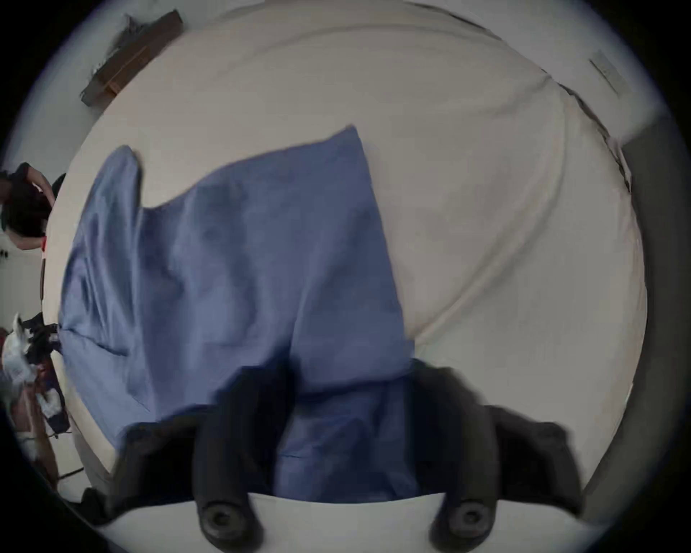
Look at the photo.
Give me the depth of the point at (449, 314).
10.3 cm.
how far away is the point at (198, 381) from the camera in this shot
10.3 cm.
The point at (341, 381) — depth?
9.2 cm.
